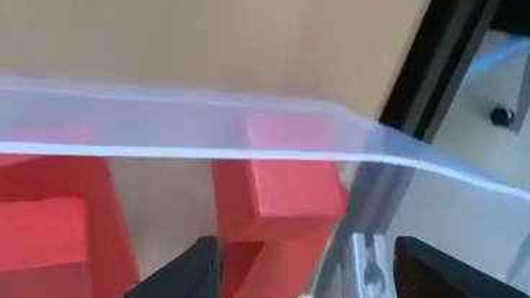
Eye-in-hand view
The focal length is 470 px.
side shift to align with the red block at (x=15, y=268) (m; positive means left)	0.064
